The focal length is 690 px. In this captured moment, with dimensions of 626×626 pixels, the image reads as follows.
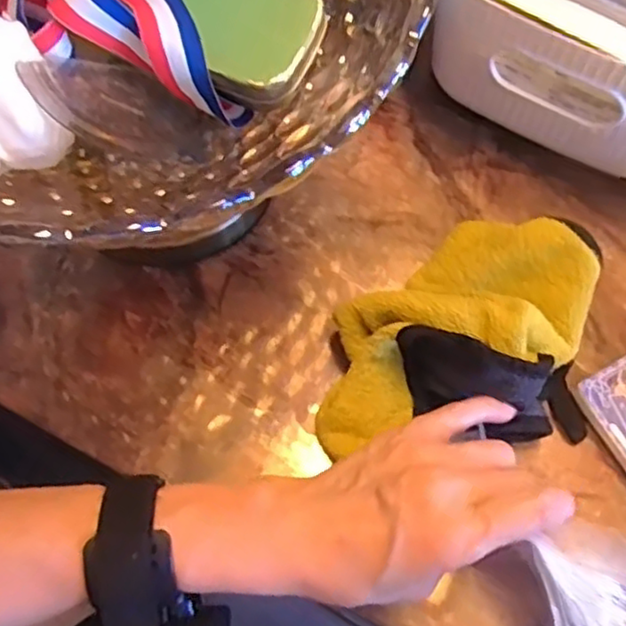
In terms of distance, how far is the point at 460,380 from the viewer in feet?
1.174

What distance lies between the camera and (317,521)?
305mm

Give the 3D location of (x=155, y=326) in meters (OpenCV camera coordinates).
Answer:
(-0.098, 0.008, 0.428)

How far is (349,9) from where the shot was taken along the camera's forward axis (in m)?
0.332

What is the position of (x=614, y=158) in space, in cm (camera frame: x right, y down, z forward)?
(19.1, -9.8, 43.2)

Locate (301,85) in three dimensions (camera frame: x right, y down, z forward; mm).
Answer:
(-5, -110, 325)

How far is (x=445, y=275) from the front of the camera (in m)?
0.408

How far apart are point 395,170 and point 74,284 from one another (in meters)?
0.229

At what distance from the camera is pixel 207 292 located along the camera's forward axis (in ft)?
1.418

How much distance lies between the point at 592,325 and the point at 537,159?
12.9cm

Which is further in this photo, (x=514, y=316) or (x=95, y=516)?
(x=514, y=316)

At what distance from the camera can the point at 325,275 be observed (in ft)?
1.415

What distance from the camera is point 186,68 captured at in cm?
30.5

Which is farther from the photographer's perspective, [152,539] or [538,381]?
[538,381]

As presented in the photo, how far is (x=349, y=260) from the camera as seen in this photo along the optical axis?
436 mm

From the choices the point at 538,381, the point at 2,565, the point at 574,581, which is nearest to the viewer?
the point at 2,565

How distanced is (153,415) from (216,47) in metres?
0.206

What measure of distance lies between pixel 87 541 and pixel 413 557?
0.134 meters

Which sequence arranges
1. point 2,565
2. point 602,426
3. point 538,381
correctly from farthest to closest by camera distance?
point 602,426
point 538,381
point 2,565

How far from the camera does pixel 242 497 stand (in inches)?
12.22

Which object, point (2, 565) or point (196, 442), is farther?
point (196, 442)

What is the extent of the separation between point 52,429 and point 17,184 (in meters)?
0.155

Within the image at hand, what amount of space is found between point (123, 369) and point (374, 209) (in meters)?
0.189
